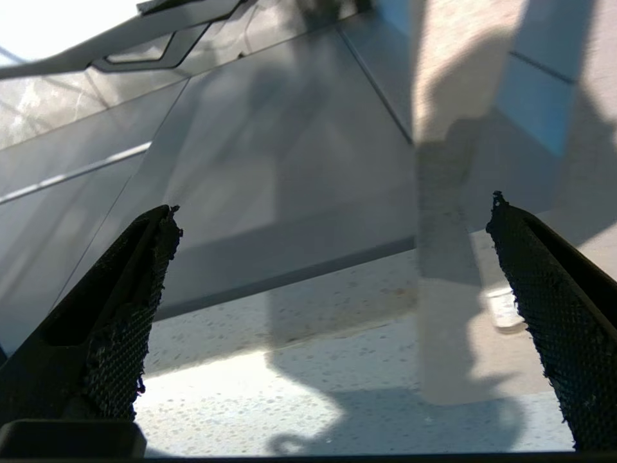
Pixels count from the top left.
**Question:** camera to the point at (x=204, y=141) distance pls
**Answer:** 19.4 in

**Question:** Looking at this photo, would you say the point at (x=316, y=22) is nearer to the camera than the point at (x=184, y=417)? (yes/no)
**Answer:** no

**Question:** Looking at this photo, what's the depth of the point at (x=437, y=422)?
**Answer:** 9.0 in

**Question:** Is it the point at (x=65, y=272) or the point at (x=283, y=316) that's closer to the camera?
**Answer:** the point at (x=283, y=316)

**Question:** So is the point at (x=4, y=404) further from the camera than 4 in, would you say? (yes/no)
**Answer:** no

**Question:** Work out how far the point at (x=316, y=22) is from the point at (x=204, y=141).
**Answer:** 16.8 in

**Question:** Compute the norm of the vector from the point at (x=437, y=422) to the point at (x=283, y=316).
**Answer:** 4.3 in

